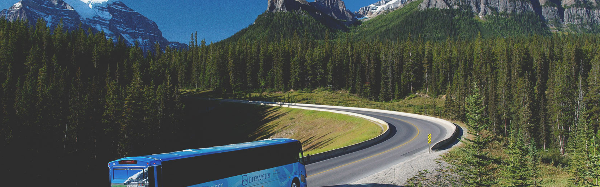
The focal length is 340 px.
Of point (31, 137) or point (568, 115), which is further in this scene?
point (568, 115)

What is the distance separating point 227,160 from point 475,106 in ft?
36.4

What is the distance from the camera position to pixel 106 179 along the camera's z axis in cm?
4673

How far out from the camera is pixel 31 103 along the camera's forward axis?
1860 inches

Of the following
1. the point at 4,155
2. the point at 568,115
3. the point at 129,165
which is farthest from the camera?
the point at 568,115

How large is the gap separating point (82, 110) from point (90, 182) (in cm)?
1004

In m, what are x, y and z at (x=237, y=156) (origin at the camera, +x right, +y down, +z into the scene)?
(-2.57, 2.57, 13.94)

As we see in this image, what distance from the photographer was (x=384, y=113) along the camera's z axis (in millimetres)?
60040

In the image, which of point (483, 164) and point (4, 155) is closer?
point (483, 164)

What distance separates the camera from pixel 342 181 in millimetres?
19387

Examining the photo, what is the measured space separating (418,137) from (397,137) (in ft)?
7.00

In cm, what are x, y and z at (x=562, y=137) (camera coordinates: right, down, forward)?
(5311, 899, 6976)

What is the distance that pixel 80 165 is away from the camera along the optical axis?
46.8 metres

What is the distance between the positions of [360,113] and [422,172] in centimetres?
3775

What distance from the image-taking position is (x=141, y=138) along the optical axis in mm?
51074

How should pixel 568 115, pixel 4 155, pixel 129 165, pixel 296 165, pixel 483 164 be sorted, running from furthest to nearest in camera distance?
pixel 568 115 → pixel 4 155 → pixel 296 165 → pixel 483 164 → pixel 129 165

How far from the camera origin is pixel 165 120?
58994 millimetres

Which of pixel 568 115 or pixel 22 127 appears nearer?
pixel 22 127

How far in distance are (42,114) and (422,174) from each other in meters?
49.4

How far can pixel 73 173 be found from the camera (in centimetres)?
4561

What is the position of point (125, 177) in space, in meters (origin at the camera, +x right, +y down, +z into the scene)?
(-6.02, 2.90, 11.70)

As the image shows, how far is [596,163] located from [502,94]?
73.3 m

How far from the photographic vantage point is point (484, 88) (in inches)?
3060
